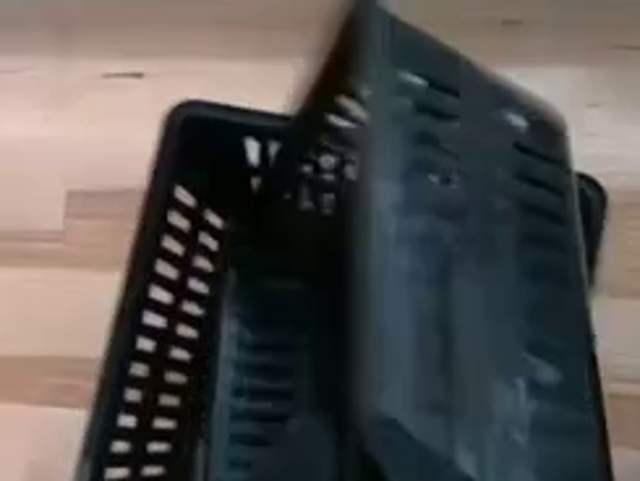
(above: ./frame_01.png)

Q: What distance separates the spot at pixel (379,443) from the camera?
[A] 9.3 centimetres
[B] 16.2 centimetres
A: [A] 9.3 centimetres
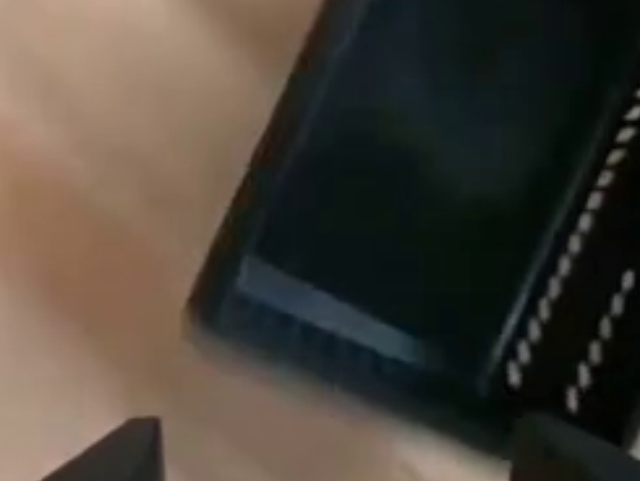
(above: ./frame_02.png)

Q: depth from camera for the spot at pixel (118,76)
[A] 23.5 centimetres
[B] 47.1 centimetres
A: [A] 23.5 centimetres
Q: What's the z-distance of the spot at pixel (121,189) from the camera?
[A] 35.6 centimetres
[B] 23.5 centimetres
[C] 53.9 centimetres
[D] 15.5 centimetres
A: [B] 23.5 centimetres
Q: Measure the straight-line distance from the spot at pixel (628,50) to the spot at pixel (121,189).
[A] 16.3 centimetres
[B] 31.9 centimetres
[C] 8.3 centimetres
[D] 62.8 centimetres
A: [A] 16.3 centimetres
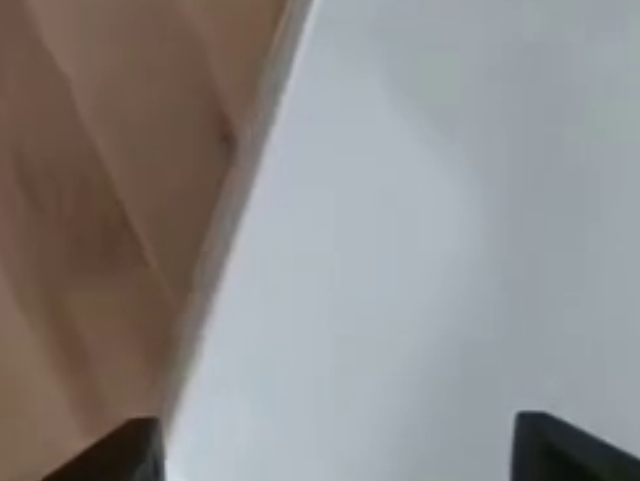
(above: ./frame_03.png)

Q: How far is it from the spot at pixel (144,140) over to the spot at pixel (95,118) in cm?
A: 1.7 centimetres.
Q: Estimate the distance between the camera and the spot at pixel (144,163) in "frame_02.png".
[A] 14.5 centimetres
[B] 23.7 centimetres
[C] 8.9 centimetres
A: [B] 23.7 centimetres
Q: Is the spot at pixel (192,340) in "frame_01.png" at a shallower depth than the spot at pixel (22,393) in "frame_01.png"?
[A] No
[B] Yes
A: [B] Yes
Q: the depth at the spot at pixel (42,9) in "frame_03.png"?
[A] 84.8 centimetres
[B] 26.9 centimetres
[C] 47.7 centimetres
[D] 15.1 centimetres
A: [B] 26.9 centimetres
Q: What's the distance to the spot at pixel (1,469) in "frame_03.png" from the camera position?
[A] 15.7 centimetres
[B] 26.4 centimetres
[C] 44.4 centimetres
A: [B] 26.4 centimetres
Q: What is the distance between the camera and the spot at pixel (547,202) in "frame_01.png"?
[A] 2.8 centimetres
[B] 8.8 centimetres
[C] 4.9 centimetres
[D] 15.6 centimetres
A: [D] 15.6 centimetres
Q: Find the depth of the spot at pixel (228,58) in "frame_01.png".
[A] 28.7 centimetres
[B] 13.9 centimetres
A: [A] 28.7 centimetres
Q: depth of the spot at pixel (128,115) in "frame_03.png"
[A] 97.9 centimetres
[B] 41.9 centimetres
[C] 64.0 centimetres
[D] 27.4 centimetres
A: [D] 27.4 centimetres
